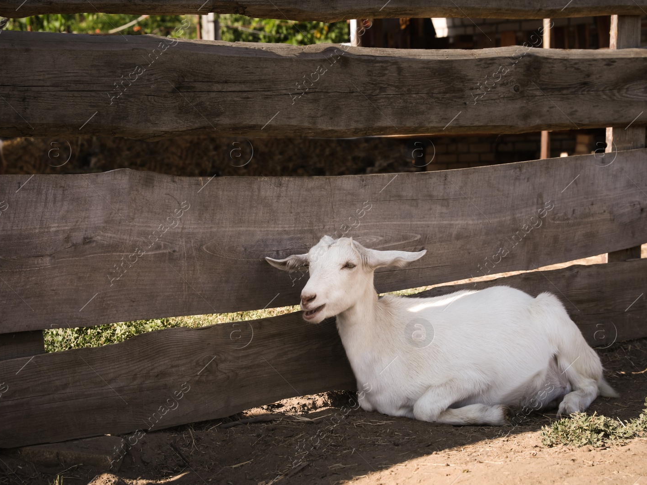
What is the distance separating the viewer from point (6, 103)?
3.28 m

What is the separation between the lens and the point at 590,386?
4.17m

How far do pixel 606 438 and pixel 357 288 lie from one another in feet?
5.29

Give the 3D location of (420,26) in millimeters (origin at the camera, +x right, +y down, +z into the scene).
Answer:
(1632, -3639, 10502)

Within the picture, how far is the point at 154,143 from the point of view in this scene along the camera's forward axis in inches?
452

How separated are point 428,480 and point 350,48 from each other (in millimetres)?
2702

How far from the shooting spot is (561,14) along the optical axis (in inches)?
191

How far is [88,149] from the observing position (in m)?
11.7

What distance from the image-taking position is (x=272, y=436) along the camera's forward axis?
3.87m

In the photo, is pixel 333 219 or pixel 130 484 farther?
pixel 333 219

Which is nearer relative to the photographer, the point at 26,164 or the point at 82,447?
the point at 82,447

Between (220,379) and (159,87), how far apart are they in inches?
72.0

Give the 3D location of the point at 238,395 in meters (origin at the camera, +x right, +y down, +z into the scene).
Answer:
(-0.56, 1.00, 4.07)

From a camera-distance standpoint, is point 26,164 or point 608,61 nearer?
point 608,61

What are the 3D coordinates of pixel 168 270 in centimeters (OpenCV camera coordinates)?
(-93, 17, 375)

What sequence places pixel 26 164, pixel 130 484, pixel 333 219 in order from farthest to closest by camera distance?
pixel 26 164 → pixel 333 219 → pixel 130 484

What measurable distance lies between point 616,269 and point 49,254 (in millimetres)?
4296

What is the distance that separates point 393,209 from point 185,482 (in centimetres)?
219

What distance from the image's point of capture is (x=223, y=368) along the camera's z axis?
399cm

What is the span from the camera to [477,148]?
1120 cm

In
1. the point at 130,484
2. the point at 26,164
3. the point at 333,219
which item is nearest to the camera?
the point at 130,484

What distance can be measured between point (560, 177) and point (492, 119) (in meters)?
0.80

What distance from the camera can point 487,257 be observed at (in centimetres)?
466
